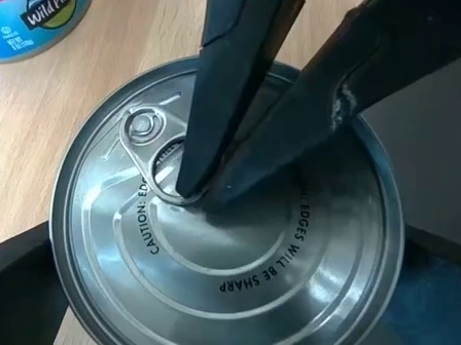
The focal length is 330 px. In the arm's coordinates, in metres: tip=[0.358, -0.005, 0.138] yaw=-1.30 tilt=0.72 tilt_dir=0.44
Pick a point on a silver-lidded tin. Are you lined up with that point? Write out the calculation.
Silver-lidded tin: at (227, 231)
Where the gripper would land if it went straight down: (218, 221)
Offset right in the image ≈ 0.004 m
Offset up in the image ≈ -0.008 m
Image right, in the arm's axes = (cos(yaw), sin(yaw)) = (cos(-1.30), sin(-1.30)) = (0.267, -0.964)
Image up, in the arm's axes = (-sin(yaw), cos(yaw)) = (0.964, 0.267)
Move = offset right · image right + offset up · image up = 0.004 · (0.267, -0.964) + (-0.008) · (0.964, 0.267) = (-0.007, -0.006) m
Target = tip + move = (0.358, -0.005) + (-0.007, -0.006) = (0.351, -0.011) m
Distance to move = √((-0.007)² + (-0.006)²) = 0.009 m
Lined up (within 0.02 m)? 0.009 < 0.02, so yes
